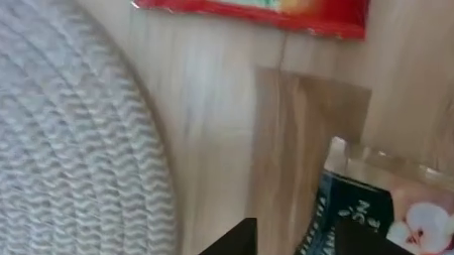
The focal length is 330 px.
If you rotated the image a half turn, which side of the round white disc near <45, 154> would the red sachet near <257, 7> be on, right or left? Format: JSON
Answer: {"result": "left"}
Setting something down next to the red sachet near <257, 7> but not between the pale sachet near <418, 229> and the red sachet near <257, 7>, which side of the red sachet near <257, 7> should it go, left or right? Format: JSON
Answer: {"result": "left"}
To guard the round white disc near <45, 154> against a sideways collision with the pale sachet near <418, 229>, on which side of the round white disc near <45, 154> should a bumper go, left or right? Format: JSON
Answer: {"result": "right"}
